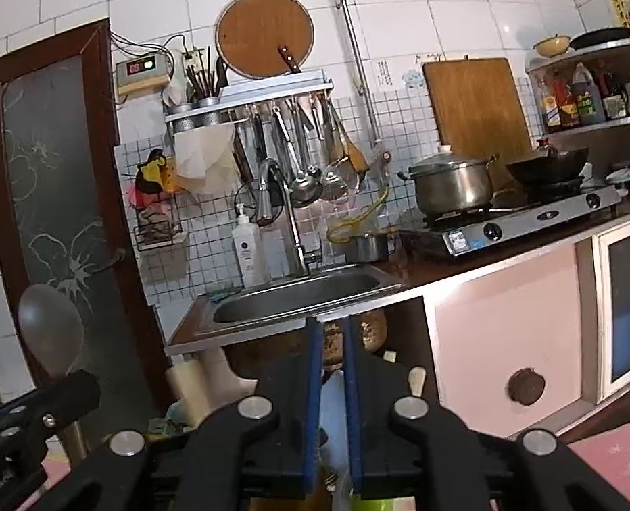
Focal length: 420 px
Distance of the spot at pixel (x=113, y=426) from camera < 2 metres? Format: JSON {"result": true}
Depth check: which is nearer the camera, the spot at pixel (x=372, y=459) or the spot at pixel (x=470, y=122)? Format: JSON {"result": "spot at pixel (x=372, y=459)"}
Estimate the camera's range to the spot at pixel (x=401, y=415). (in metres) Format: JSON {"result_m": 0.08}
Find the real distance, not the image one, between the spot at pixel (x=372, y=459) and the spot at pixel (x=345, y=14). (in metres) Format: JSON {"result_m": 1.66}
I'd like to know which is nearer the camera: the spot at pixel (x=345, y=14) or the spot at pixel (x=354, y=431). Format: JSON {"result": "spot at pixel (x=354, y=431)"}
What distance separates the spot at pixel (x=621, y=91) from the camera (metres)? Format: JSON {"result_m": 1.32}
